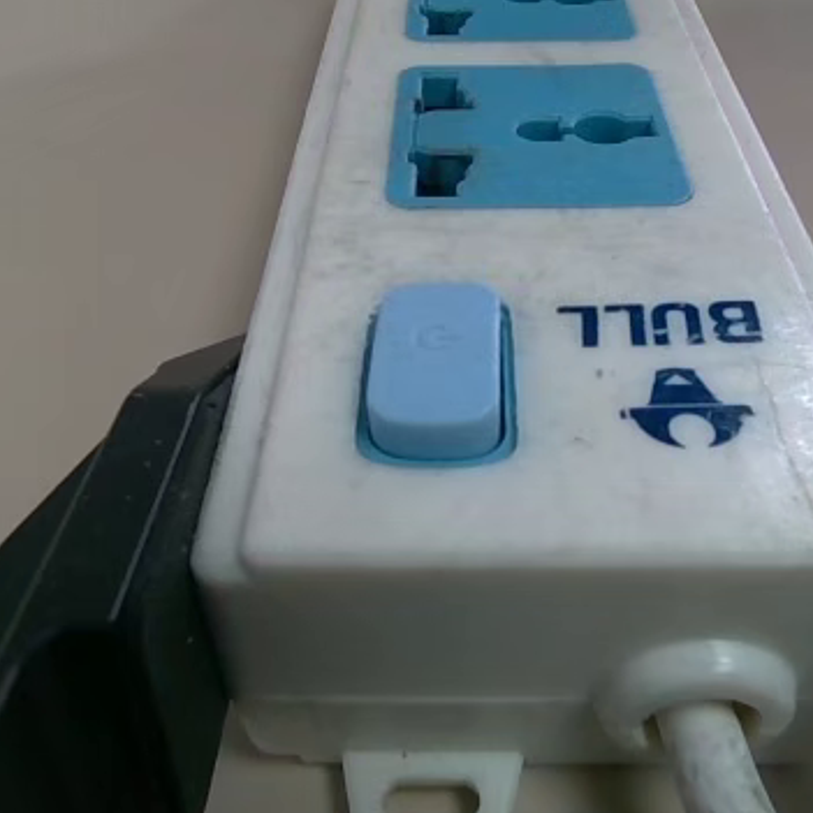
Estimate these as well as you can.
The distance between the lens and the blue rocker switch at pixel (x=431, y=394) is 0.072 metres.
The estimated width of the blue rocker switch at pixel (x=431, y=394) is 0.011 metres.
